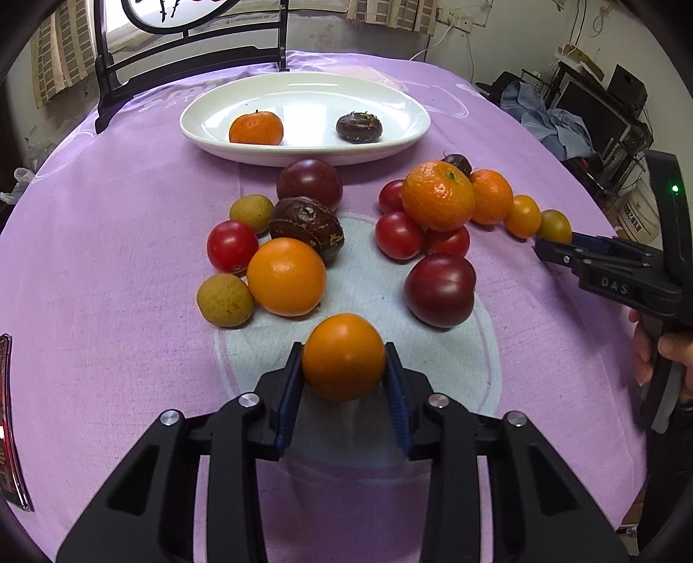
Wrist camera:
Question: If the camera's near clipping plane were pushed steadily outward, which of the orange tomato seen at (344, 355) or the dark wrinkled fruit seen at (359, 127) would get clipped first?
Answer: the orange tomato

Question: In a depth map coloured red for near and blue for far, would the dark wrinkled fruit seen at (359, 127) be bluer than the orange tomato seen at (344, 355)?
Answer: yes

